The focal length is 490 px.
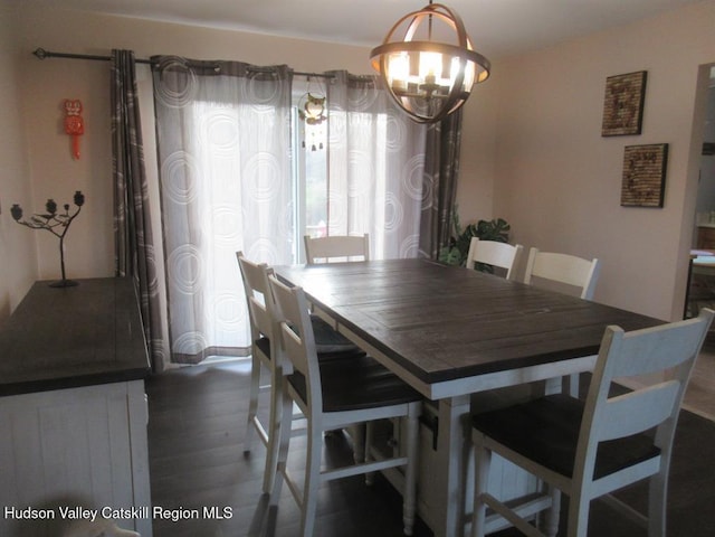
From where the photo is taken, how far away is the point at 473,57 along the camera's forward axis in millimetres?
1743

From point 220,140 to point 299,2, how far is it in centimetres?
100

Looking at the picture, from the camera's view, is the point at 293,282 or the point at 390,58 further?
the point at 293,282

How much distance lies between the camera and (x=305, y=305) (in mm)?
1501

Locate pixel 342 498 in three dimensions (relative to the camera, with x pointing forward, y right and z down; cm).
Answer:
(201, -6, 94)

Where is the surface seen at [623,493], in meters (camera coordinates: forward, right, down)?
(2.06, 1.12, 0.94)

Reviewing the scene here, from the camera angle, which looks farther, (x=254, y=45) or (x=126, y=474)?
(x=254, y=45)

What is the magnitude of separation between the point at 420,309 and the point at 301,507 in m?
0.81

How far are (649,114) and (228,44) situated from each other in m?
2.70

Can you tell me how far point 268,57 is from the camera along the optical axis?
134 inches

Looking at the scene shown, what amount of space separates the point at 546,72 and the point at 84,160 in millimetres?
3283

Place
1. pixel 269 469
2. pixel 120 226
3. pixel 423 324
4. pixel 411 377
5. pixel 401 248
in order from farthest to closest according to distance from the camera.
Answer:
pixel 401 248, pixel 120 226, pixel 269 469, pixel 423 324, pixel 411 377

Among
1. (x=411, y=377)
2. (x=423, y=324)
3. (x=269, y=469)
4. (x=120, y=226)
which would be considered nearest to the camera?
(x=411, y=377)

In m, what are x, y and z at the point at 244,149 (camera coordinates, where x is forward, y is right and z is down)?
(3.29, -0.76, -0.80)

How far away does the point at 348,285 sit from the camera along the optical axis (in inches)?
88.0

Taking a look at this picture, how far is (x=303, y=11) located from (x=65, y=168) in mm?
1744

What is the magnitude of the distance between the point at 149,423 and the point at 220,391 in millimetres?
508

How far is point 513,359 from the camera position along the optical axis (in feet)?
4.36

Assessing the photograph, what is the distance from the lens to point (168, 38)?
3133mm

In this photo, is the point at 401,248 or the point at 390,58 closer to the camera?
the point at 390,58

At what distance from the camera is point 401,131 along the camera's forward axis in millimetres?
3697

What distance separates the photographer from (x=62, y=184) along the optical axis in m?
3.04

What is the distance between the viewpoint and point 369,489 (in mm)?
2074
